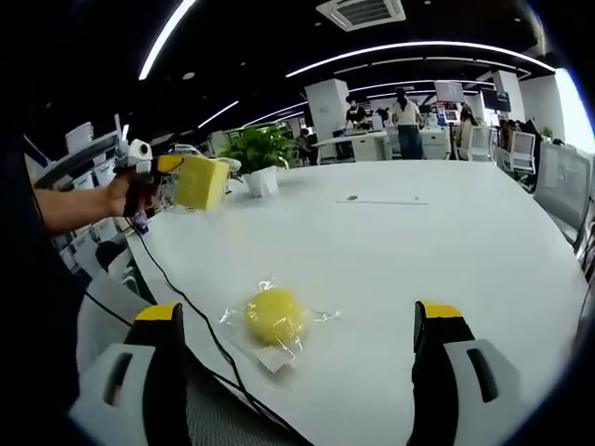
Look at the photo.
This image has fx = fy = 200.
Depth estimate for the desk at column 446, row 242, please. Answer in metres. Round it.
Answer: 0.31 metres.
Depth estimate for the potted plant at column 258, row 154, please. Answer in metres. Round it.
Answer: 0.79 metres.
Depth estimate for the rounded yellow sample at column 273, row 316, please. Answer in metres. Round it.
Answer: 0.23 metres.
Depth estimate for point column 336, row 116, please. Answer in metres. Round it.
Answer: 5.07 metres.
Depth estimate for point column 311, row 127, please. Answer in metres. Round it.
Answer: 5.53 metres.
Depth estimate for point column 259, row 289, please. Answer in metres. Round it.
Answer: 0.34 metres.
